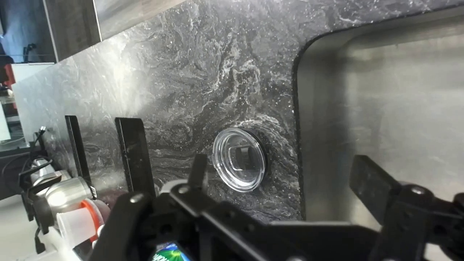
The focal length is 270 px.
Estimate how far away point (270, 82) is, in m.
0.31
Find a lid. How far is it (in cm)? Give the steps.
Pixel: (239, 156)
Edges: (223, 130), (256, 187)
Apparent size = √((256 - 223)² + (187 - 130)²) = 66 px
Real size ≈ 9.4 cm
Distance = focal length · real size / apparent size = 270 · 9.4 / 66 = 38.5 cm
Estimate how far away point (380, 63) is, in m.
0.35
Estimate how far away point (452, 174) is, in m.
0.33
